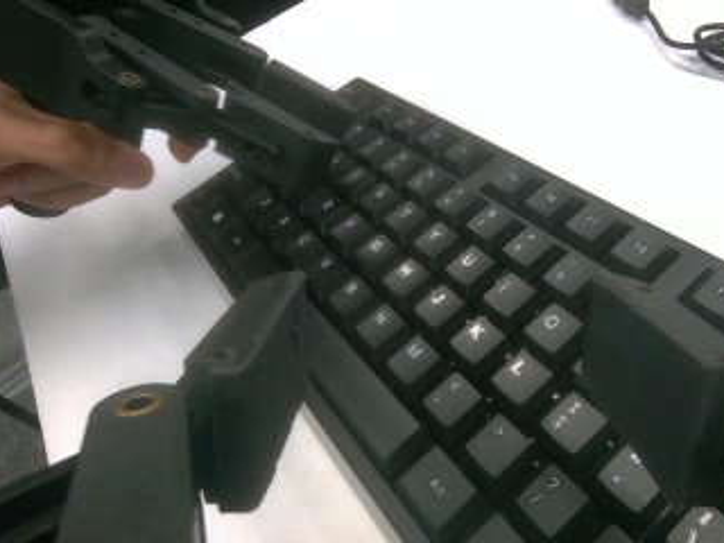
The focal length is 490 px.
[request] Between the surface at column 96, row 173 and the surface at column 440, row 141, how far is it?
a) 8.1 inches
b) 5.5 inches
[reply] b) 5.5 inches
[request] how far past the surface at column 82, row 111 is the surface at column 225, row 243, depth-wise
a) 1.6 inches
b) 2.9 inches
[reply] b) 2.9 inches
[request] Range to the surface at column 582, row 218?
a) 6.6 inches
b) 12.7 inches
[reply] a) 6.6 inches
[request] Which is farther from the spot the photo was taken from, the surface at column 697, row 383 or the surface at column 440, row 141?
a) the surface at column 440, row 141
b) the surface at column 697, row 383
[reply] a) the surface at column 440, row 141
